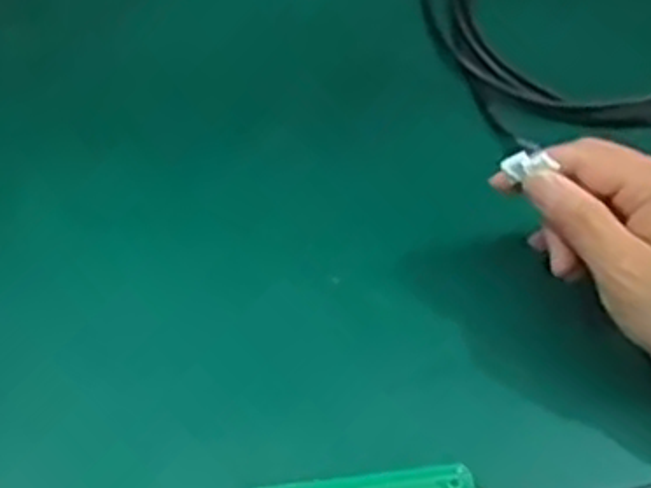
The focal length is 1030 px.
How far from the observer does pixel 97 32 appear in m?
0.564

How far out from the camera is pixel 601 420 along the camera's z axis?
0.474 meters

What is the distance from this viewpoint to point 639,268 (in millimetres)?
436

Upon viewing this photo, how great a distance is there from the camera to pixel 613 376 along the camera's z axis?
0.480 meters

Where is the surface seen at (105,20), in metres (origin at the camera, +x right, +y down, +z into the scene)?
(-0.122, -0.123, 0.568)

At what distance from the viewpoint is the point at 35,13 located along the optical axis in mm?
561

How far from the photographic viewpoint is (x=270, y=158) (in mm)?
560

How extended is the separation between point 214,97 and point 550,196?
0.204m

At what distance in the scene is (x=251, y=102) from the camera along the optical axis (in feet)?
1.873

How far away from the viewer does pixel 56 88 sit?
54.9 centimetres

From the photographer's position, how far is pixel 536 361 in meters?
0.487

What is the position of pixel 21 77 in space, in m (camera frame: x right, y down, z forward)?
(-0.163, -0.089, 0.547)

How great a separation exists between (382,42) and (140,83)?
136 mm

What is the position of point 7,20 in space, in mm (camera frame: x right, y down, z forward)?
(-173, -122, 554)
